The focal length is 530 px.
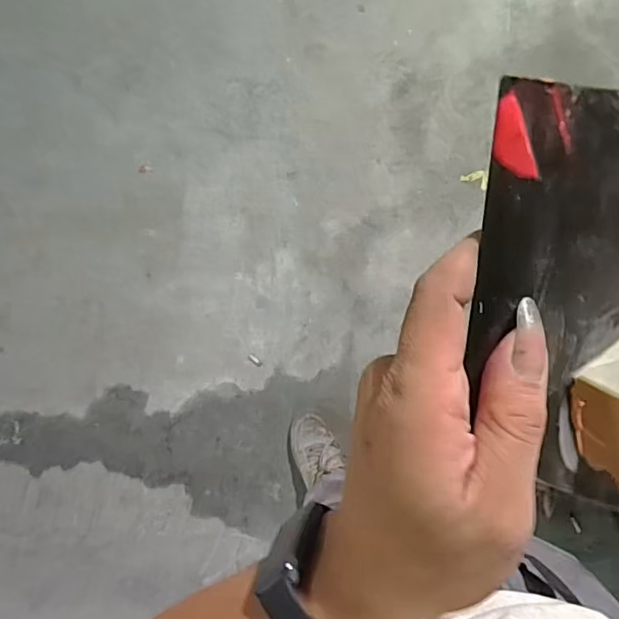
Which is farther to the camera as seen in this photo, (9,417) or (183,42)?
(183,42)

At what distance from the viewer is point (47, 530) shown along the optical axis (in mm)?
1203

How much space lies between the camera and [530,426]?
16.5 centimetres

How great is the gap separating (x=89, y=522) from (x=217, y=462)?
0.293 m

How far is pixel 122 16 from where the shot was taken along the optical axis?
144.3cm

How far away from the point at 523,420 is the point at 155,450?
1.215 m

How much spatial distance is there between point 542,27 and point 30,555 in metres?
1.727

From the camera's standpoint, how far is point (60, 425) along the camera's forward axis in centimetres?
128.7

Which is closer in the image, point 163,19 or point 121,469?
point 121,469

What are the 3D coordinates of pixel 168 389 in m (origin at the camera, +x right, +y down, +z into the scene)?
(-0.330, 0.192, 1.296)

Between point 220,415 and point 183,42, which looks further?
point 183,42

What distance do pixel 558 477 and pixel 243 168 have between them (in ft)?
4.204

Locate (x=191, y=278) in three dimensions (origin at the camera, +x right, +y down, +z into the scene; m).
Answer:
(-0.286, -0.074, 1.346)

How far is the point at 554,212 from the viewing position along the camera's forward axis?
0.567ft

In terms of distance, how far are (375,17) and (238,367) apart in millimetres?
951

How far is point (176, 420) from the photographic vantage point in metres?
1.287

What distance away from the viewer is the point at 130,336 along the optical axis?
1.319 metres

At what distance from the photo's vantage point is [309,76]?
4.457 ft

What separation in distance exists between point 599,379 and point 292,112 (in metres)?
1.308

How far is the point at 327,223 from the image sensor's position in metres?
1.321

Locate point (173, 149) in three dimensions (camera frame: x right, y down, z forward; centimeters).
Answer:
(-33.3, -39.4, 137.6)
